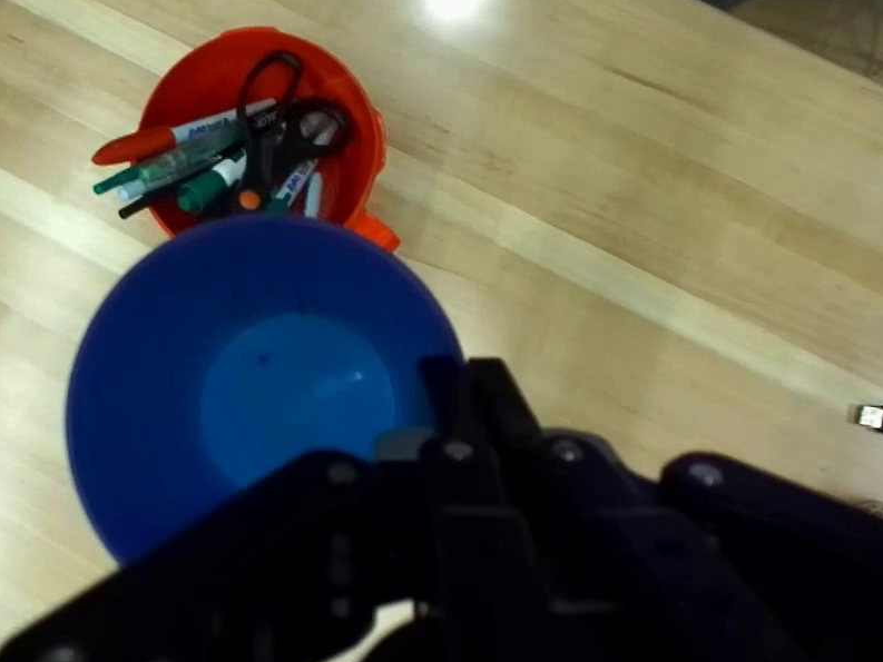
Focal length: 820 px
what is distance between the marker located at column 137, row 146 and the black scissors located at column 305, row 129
10.1 centimeters

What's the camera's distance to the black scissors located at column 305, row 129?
48.9 centimeters

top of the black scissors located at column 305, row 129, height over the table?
8.8 centimeters

